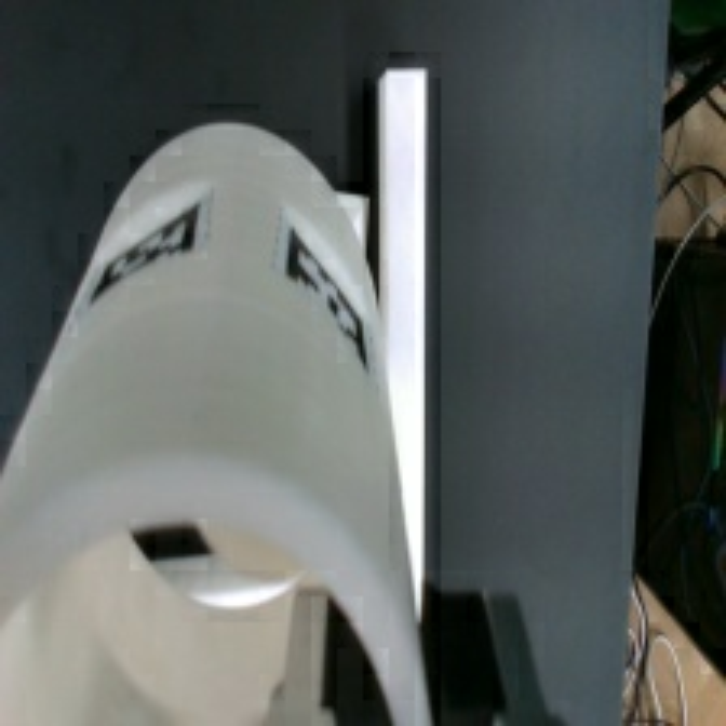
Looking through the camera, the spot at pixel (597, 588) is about 335 mm away.
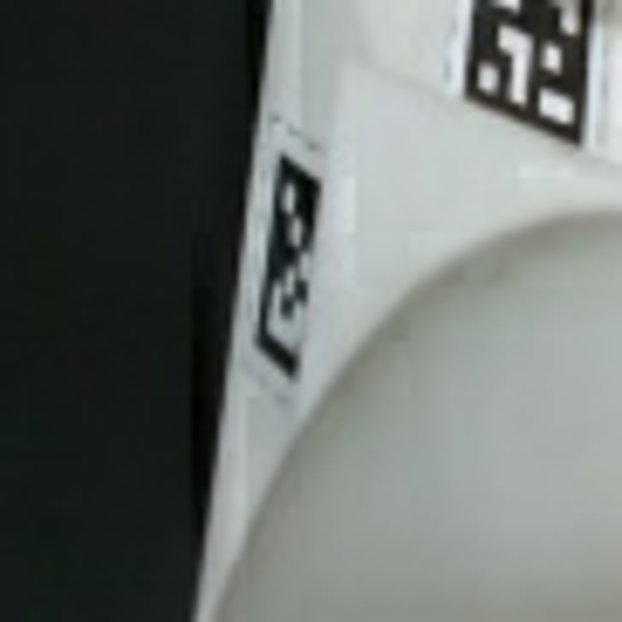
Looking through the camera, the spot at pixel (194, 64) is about 196 mm away.
